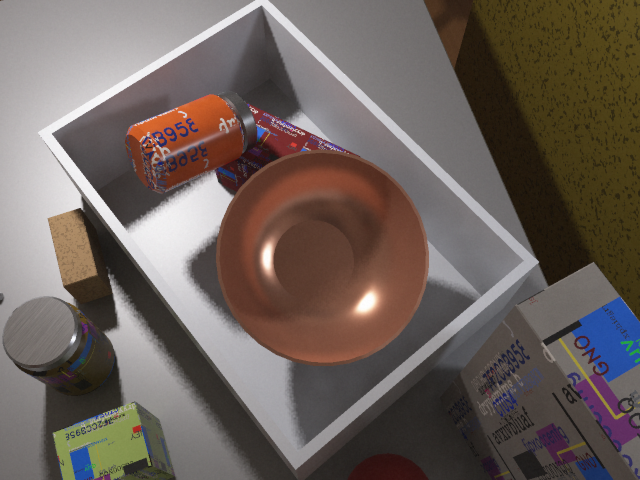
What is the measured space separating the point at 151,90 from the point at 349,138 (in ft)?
0.674

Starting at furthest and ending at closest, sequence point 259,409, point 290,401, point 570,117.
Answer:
point 570,117, point 290,401, point 259,409

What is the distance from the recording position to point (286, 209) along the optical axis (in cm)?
62.0

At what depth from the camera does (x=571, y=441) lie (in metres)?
0.396

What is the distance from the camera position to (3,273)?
0.683m

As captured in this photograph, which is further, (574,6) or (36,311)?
(574,6)

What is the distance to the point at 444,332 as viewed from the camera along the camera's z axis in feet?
1.745

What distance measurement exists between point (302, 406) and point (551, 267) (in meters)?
0.571

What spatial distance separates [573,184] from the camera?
908 mm

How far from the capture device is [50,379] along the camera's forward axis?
0.563 meters

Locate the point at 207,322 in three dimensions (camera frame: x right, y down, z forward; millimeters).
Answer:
(-111, 81, 657)

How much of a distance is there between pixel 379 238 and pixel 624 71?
354 mm

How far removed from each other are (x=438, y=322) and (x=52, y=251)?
1.321 feet

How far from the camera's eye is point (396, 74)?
78.6 cm

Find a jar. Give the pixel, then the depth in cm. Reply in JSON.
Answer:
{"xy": [58, 346], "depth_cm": 54.2}

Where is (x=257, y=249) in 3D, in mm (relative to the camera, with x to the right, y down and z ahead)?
(-57, 9, 611)

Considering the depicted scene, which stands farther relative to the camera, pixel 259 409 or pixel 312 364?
pixel 312 364

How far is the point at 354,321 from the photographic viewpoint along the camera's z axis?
0.611 metres
